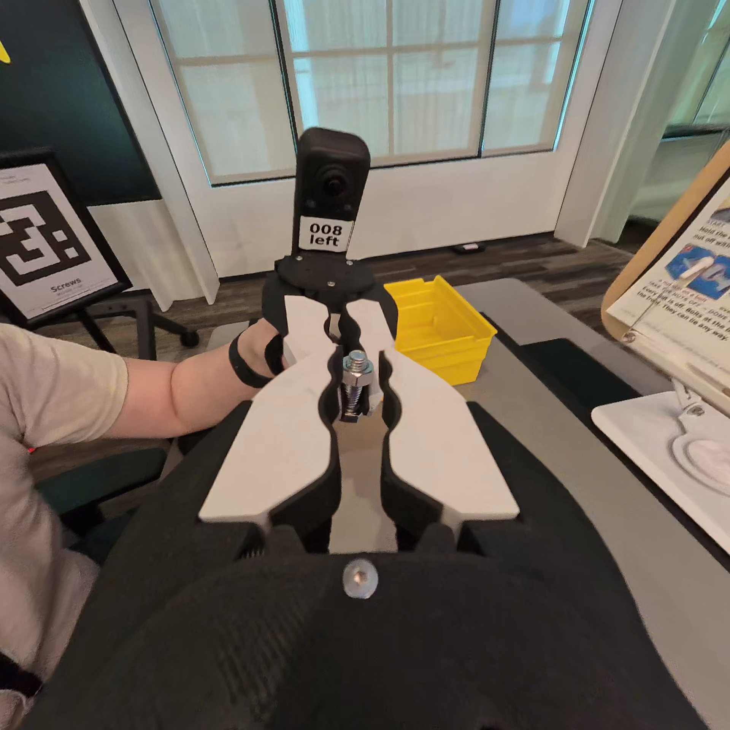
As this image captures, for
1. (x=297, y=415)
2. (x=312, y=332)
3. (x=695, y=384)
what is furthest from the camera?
(x=695, y=384)

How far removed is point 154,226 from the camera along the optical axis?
2231 mm

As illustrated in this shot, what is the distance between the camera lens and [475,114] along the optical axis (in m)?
2.47

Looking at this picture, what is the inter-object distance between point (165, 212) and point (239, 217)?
20.35 inches

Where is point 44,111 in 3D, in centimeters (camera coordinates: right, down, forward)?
(-98.1, -77.5, 93.8)

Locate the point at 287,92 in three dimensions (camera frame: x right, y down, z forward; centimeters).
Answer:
(-54.9, -192.9, 217.2)

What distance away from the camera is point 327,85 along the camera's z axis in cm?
219.7

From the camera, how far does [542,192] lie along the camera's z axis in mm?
2861

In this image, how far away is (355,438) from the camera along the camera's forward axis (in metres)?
0.43

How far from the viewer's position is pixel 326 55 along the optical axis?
2105 millimetres

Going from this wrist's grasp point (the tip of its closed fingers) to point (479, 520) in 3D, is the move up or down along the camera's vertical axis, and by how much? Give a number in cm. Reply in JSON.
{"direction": "down", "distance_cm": 3.8}

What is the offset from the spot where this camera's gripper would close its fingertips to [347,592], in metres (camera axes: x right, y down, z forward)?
(-0.001, 0.043, -0.096)

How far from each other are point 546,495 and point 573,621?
0.03 m

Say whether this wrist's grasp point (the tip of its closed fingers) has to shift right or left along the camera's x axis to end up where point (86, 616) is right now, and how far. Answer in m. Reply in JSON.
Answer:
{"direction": "left", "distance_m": 0.043}

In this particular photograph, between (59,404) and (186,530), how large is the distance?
389 mm

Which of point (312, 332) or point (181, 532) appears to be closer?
point (181, 532)

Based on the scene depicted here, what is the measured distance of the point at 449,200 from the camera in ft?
8.98

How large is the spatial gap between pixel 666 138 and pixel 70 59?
416.1 cm

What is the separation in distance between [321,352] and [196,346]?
217.8 cm

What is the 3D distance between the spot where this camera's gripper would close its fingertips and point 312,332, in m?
0.05

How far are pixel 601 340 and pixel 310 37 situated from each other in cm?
271.4

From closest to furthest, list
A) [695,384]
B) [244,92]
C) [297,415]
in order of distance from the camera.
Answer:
[297,415] < [695,384] < [244,92]

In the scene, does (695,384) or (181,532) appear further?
(695,384)

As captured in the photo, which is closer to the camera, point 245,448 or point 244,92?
point 245,448

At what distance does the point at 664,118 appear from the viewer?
2360mm

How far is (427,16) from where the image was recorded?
82.36 inches

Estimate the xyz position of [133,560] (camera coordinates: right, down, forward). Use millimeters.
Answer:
(-42, 36, 56)
